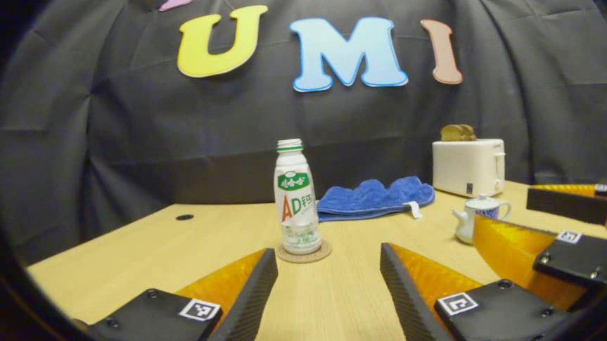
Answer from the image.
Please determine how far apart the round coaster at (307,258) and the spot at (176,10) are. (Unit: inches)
44.4 inches.

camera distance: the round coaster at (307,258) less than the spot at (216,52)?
Yes.

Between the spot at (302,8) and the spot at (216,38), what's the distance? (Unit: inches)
13.2 inches.

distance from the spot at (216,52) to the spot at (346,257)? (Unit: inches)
31.0 inches.

